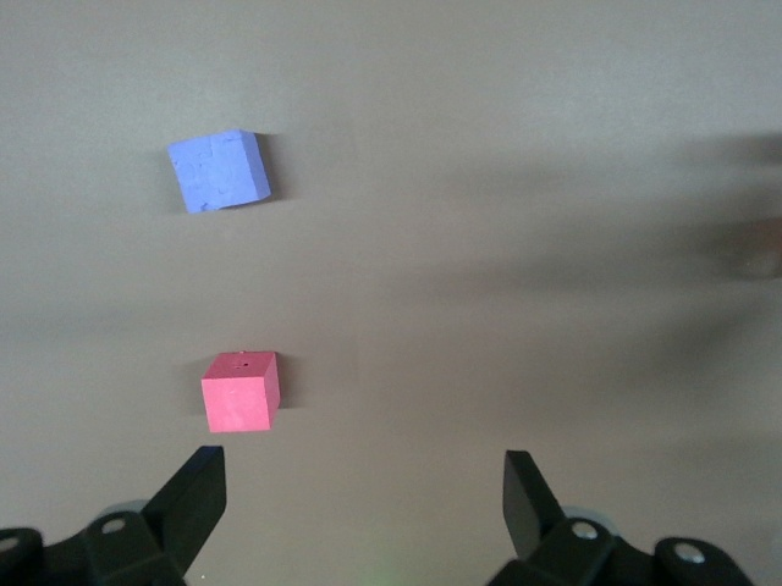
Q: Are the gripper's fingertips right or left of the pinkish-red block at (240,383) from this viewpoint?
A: right
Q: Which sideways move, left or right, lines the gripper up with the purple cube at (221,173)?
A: left
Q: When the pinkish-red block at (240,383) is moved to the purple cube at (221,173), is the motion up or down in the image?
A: up
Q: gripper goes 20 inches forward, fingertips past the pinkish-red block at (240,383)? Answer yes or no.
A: yes
